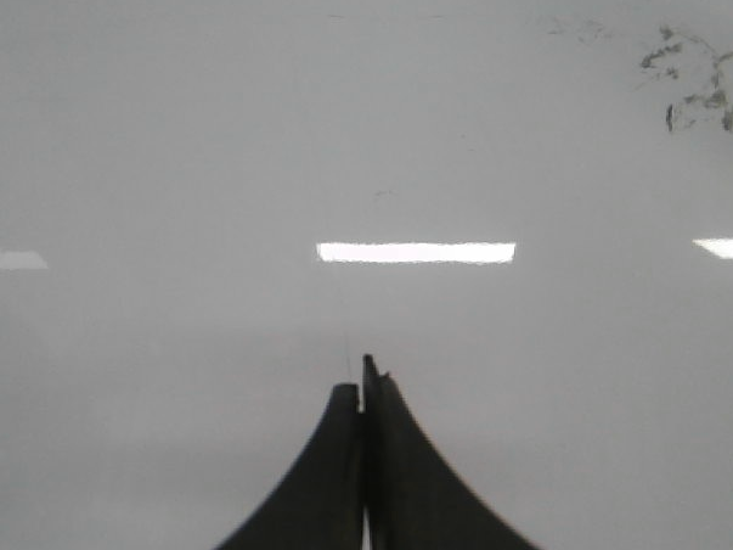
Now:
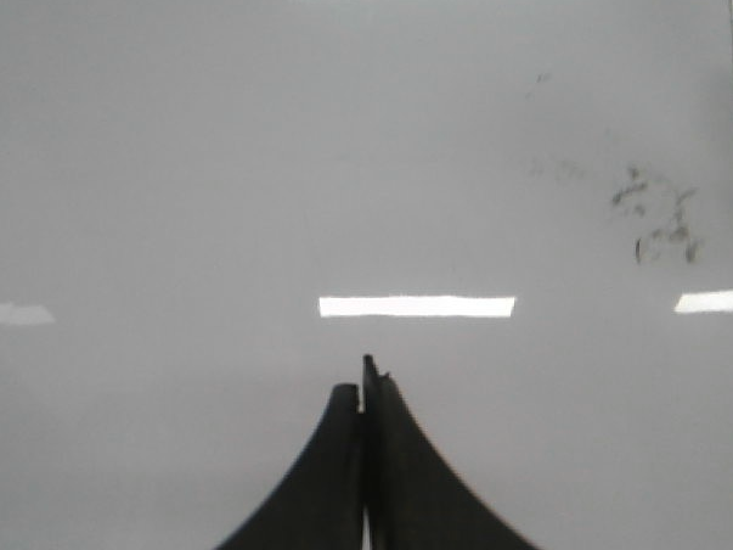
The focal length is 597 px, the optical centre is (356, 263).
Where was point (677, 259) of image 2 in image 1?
[713, 127]
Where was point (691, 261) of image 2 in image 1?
[728, 129]
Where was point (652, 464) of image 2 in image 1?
[679, 349]
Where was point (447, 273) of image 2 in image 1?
[457, 146]
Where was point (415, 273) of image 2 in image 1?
[421, 146]
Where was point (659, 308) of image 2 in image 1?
[691, 182]
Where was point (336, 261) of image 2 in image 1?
[333, 134]
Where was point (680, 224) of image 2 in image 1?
[717, 89]
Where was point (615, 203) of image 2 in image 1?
[645, 67]
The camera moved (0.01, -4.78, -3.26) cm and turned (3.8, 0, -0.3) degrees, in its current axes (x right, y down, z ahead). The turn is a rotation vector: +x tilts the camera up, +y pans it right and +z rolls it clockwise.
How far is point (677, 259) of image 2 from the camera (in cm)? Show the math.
Same point in image 1: (713, 127)
Lens distortion: small
Corrected for the turn = (713, 127) rotated by (-3.8, 0, 0.3) degrees = (709, 170)
Parallax in y = 170 - 259 = -89 px
Pixels from centre = 170 - 263 = -93 px
Depth = (focal length × move down - pixels from centre × move ahead) / parallax = (597 × (-4.78) - (-93) × (-3.26)) / (-89) = (-2853.66 - 303.18) / (-89) = -3156.84 / (-89) = 35.5 cm
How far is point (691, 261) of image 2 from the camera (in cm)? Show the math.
Same point in image 1: (728, 129)
Lens distortion: small
Corrected for the turn = (728, 129) rotated by (-3.8, 0, 0.3) degrees = (724, 172)
Parallax in y = 172 - 261 = -89 px
Pixels from centre = 172 - 263 = -91 px
Depth = (focal length × move down - pixels from centre × move ahead) / parallax = (597 × (-4.78) - (-91) × (-3.26)) / (-89) = (-2853.66 - 296.66) / (-89) = -3150.32 / (-89) = 35.4 cm
